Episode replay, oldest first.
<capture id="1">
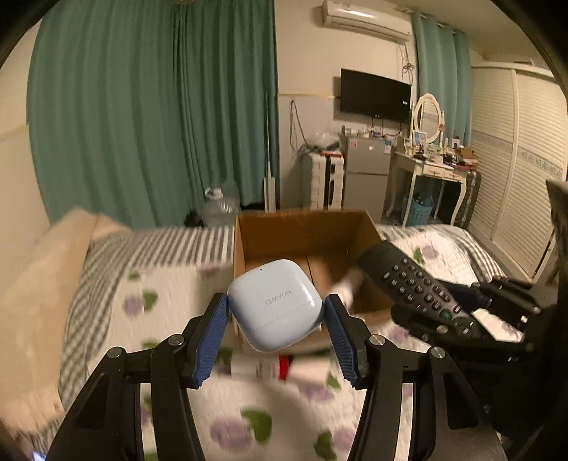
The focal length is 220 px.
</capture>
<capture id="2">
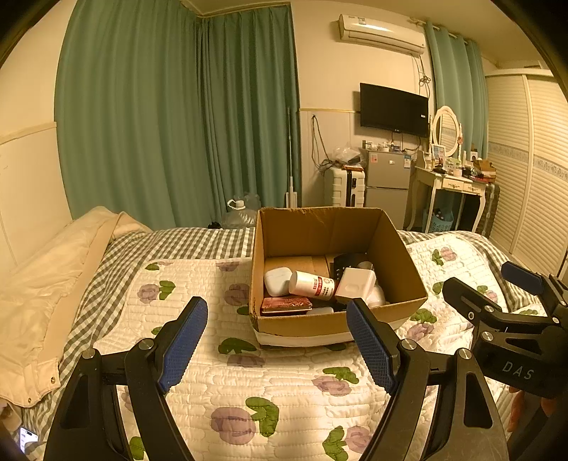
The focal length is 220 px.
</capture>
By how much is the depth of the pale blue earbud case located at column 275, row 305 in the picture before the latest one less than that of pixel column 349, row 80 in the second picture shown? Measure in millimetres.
1432 millimeters
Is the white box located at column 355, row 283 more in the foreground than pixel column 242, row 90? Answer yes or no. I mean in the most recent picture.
yes
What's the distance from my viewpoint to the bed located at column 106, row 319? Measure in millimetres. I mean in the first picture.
288 millimeters
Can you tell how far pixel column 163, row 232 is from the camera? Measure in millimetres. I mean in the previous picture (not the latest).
516 millimeters
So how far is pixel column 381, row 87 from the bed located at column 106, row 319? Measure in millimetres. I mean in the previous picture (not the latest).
2358 millimeters
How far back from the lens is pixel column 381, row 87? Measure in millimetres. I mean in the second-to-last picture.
1467 millimeters
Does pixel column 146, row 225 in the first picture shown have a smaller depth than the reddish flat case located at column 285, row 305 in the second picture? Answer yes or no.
no
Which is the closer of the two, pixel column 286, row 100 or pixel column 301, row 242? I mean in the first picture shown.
pixel column 301, row 242
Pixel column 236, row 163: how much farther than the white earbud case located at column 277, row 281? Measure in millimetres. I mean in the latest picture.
1737 millimeters
